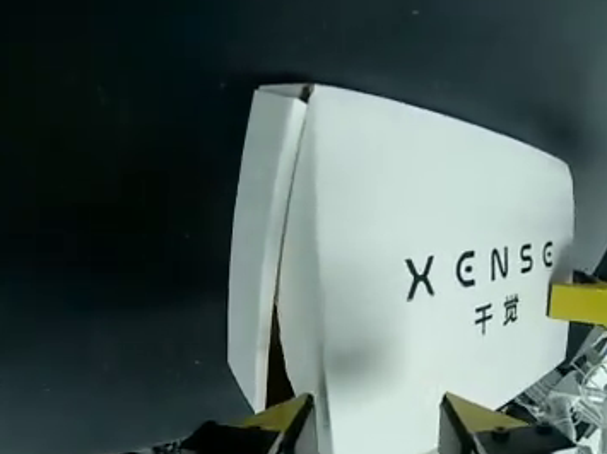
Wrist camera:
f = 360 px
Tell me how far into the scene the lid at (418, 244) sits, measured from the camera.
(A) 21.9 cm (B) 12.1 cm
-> (B) 12.1 cm
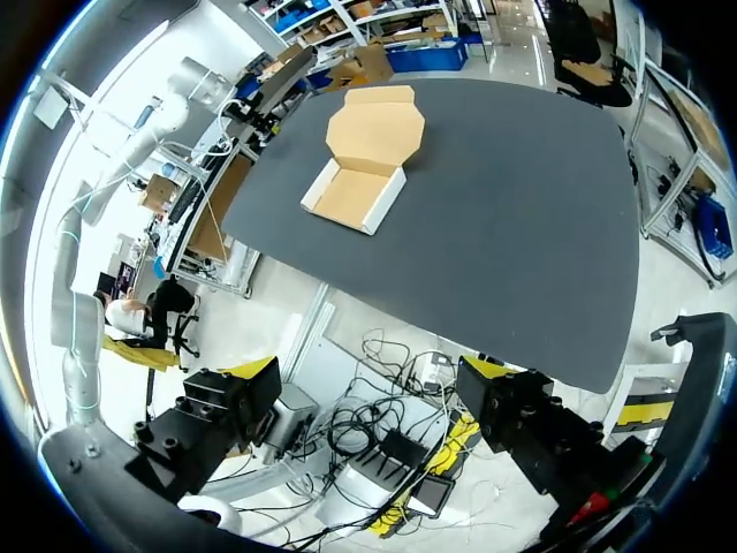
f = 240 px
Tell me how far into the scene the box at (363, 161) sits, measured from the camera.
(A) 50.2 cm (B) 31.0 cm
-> (A) 50.2 cm
